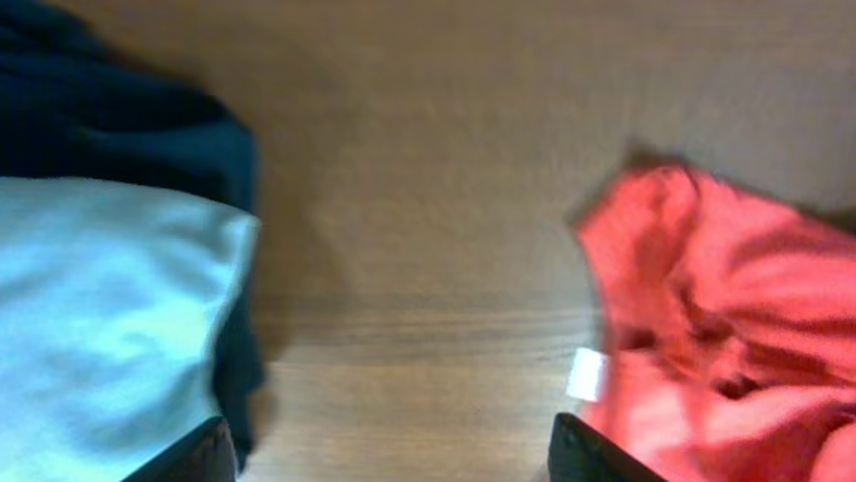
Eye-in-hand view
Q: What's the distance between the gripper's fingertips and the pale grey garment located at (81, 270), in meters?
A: 0.160 m.
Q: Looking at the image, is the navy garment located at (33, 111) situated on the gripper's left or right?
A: Left.
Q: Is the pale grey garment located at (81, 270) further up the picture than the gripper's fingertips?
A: Yes.
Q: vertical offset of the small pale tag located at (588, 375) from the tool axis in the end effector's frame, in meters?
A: Down by 0.120 m.
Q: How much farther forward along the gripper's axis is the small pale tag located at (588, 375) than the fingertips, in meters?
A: 0.172 m.
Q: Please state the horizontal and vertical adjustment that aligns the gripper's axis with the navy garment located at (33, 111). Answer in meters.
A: Left by 0.177 m, up by 0.038 m.
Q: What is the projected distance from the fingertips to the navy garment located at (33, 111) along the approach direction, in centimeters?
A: 17.4 cm.
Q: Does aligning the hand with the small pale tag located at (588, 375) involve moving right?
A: Yes.
